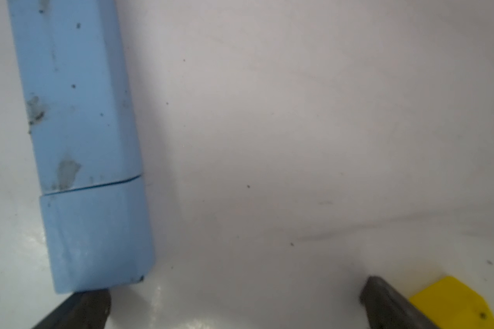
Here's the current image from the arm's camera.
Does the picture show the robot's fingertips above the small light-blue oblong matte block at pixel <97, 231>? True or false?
false
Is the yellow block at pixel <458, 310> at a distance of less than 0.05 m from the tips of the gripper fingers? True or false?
false
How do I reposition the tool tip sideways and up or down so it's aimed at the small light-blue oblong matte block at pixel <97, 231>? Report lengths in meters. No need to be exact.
left by 0.04, up by 0.03
